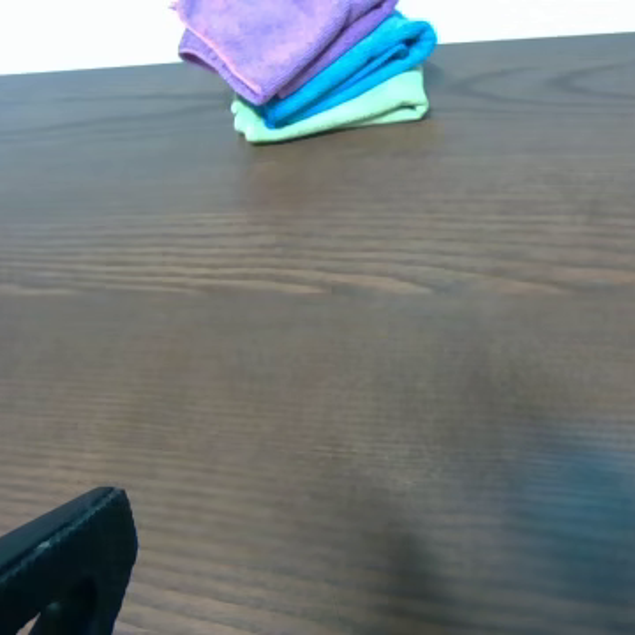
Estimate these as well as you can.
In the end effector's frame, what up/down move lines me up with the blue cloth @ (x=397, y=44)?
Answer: Up: 6.8 cm.
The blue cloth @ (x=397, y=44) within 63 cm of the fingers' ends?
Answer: Yes.
